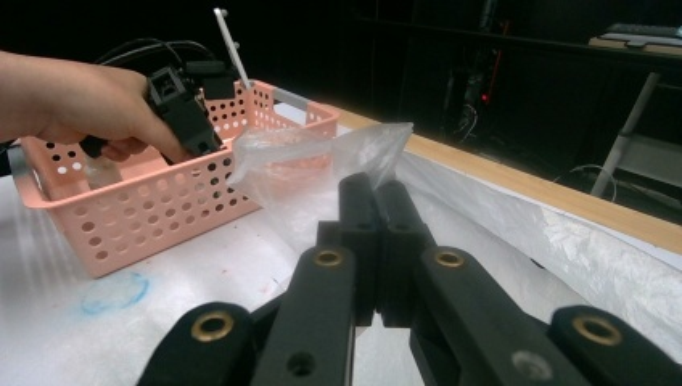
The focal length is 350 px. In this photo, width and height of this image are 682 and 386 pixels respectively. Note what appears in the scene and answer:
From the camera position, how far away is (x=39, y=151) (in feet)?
1.278

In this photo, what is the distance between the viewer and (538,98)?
1.631 meters

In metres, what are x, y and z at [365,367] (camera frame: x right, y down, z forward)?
(0.017, 0.113, 0.225)

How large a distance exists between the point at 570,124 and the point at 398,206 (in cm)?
175.0

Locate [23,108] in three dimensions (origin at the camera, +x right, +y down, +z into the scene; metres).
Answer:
(-0.221, -0.059, 0.242)

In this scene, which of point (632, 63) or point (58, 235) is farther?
point (632, 63)

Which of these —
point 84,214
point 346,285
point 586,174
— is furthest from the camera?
point 586,174

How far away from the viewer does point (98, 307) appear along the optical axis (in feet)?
0.883

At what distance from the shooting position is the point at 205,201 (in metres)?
0.330

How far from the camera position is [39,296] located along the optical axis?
0.912 feet

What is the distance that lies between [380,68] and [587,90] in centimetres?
85.3

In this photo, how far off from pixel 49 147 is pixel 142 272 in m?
0.232

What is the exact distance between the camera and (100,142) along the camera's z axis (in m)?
0.307

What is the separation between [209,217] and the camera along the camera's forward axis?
34.0 centimetres

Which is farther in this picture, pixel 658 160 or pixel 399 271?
pixel 658 160

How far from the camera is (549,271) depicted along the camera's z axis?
0.967ft

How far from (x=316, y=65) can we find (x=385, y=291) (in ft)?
4.897
